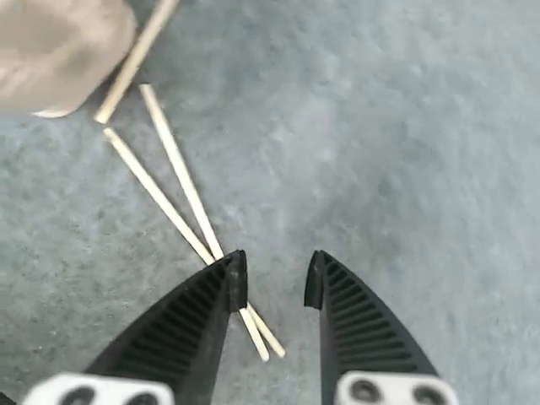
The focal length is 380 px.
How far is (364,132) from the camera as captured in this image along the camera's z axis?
0.26m

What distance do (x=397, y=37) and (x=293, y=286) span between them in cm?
18.1

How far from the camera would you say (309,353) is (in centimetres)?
27.9

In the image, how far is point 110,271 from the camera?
0.735ft

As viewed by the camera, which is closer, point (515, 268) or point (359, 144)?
point (359, 144)

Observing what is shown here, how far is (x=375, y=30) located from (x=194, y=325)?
224 millimetres

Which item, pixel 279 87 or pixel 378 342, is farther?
pixel 279 87

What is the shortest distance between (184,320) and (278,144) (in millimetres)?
160

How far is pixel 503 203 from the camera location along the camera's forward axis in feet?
1.02

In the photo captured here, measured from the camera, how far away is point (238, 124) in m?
0.23

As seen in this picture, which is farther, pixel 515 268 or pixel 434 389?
pixel 515 268

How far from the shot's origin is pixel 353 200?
10.58 inches

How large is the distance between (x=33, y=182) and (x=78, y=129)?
0.121ft

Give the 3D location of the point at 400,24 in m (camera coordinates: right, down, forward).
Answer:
(0.081, -0.118, 0.251)

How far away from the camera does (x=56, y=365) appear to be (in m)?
0.23

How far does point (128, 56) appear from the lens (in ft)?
0.66

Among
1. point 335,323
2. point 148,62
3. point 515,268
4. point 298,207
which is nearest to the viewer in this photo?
point 335,323

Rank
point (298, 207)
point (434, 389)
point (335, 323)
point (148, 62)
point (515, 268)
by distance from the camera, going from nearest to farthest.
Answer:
point (434, 389) → point (335, 323) → point (148, 62) → point (298, 207) → point (515, 268)

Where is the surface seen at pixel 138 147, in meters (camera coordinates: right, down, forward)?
(-0.078, -0.032, 0.215)

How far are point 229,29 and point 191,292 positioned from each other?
0.17m

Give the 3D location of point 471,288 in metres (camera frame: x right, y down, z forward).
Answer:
(0.160, 0.070, 0.315)

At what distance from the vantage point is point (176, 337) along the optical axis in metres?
0.09

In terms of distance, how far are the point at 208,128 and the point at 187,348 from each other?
16.0 centimetres
